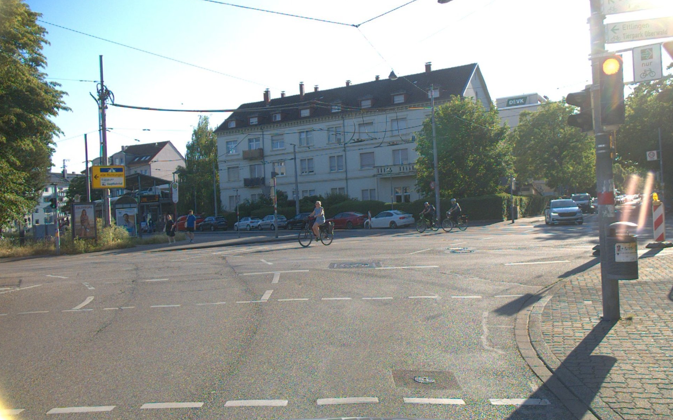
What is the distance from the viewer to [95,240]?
32.9 meters

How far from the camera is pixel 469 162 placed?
5432 centimetres

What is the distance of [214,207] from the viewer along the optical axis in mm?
75935

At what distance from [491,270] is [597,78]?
582cm

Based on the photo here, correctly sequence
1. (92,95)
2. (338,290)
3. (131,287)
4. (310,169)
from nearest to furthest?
(338,290) → (131,287) → (92,95) → (310,169)

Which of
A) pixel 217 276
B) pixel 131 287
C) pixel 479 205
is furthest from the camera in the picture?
pixel 479 205

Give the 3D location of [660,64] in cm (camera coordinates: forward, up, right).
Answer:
(669, 165, 384)

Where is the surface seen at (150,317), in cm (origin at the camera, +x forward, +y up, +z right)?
(849, -153, -276)

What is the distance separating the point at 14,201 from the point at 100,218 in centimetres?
931

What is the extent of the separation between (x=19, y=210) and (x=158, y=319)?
28693mm

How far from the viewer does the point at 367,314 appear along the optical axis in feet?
26.4

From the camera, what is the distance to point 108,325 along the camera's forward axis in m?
7.90

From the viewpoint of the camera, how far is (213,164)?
234ft

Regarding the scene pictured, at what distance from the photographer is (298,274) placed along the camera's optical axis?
40.9 ft

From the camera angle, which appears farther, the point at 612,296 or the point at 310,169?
the point at 310,169

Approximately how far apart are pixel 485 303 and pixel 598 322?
1929 millimetres

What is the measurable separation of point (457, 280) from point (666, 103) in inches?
1459

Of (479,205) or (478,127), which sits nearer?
(479,205)

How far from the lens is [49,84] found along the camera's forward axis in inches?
1347

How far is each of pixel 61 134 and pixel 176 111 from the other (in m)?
7.32

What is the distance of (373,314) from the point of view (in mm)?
7953

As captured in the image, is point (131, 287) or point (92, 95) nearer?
point (131, 287)

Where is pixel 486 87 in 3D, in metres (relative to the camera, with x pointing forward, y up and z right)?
(73.43, 15.18, 19.43)
